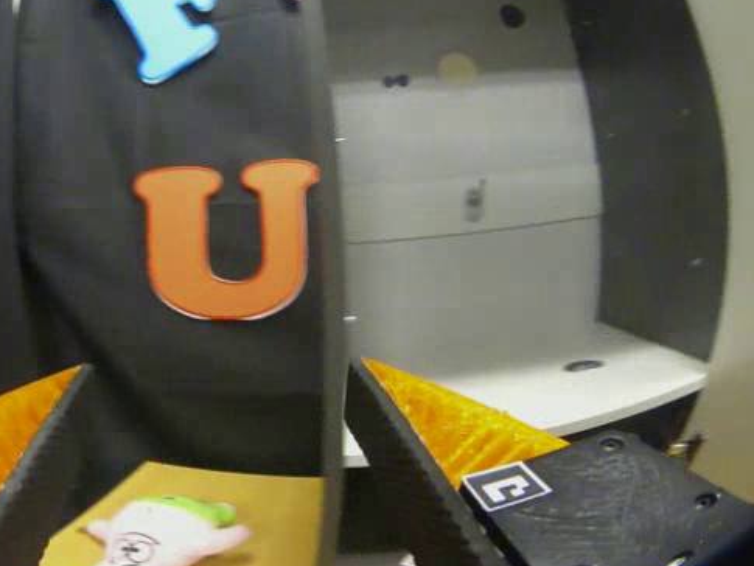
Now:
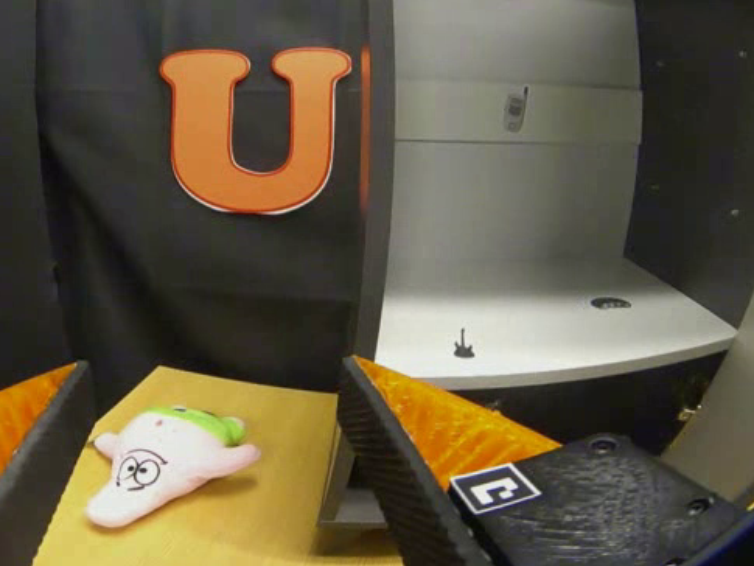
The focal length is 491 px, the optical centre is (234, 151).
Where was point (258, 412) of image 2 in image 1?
[247, 498]
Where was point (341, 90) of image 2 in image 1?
[309, 199]
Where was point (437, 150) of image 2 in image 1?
[402, 248]
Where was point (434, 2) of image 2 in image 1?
[388, 106]
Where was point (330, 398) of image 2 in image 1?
[316, 482]
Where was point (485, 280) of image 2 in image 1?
[459, 362]
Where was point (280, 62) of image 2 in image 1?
[249, 176]
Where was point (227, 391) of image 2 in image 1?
[215, 481]
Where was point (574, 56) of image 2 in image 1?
[528, 141]
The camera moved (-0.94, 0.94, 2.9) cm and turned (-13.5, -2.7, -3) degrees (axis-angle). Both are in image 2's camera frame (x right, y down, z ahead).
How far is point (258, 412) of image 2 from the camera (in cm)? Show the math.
Match in image 1: (247, 498)
Lens distortion: too large to triangulate
Estimated depth ≈ 65.7 cm
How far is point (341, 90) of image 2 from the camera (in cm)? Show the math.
Match in image 1: (309, 199)
Lens distortion: too large to triangulate
Estimated depth ≈ 70.0 cm
